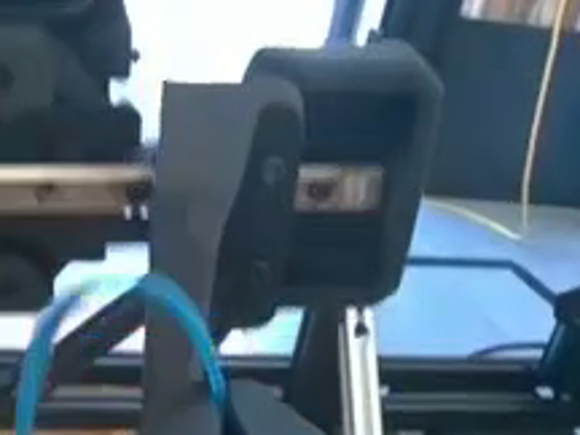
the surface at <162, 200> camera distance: 0.160 m
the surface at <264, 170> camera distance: 0.178 m
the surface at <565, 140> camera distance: 3.608 m
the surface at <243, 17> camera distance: 3.590 m
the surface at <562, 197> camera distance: 3.713 m
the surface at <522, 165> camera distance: 3.633 m
